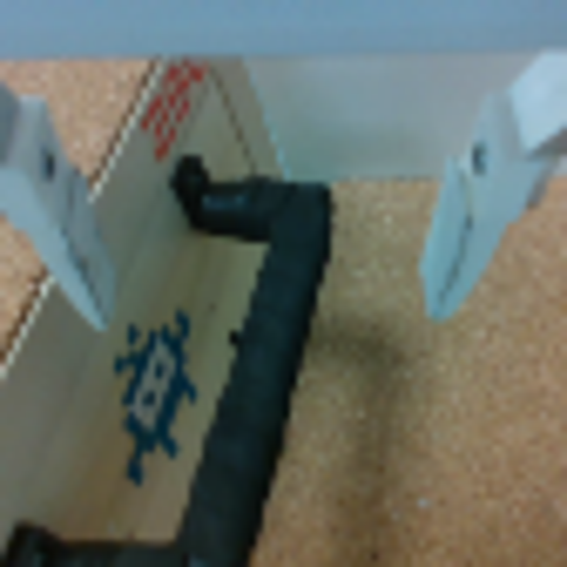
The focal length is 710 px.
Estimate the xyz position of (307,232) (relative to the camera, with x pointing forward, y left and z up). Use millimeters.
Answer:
(328, -8, 24)

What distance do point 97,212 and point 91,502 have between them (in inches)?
4.86

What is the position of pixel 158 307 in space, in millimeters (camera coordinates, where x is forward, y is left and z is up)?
(347, 64, -11)

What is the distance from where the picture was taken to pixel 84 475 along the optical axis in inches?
11.76

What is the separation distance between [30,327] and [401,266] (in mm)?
295

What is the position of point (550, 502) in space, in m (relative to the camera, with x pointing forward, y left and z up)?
(0.382, -0.138, -0.116)

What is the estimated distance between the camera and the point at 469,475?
40.1 cm

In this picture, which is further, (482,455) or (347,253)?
(347,253)

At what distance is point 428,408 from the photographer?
43.0cm

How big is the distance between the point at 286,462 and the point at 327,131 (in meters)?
0.241

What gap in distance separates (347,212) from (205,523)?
1.060 feet

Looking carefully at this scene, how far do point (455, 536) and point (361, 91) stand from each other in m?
0.294

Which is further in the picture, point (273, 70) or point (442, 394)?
point (273, 70)

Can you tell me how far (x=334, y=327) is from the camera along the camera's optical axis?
481 mm

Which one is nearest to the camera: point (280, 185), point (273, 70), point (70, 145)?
point (70, 145)

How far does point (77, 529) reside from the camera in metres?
0.297

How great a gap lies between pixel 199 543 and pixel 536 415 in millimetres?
234

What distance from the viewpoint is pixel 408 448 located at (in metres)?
0.418

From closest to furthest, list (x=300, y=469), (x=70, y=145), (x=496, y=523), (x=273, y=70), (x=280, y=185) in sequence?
(x=70, y=145)
(x=280, y=185)
(x=496, y=523)
(x=300, y=469)
(x=273, y=70)

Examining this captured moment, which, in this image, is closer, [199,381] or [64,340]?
[64,340]

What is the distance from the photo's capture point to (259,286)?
31.6 centimetres

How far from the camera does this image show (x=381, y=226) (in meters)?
0.523

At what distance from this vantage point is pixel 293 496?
1.374 ft
